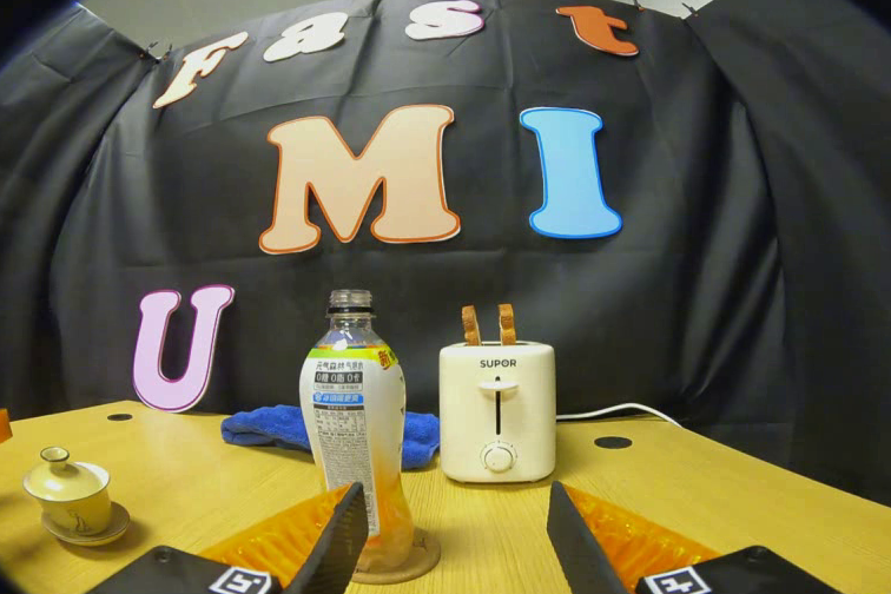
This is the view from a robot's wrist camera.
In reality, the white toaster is 0.126 meters wide.
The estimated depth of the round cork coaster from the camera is 0.238 meters.
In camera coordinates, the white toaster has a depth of 0.396 meters.
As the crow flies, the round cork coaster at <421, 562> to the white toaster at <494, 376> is 0.224 meters.
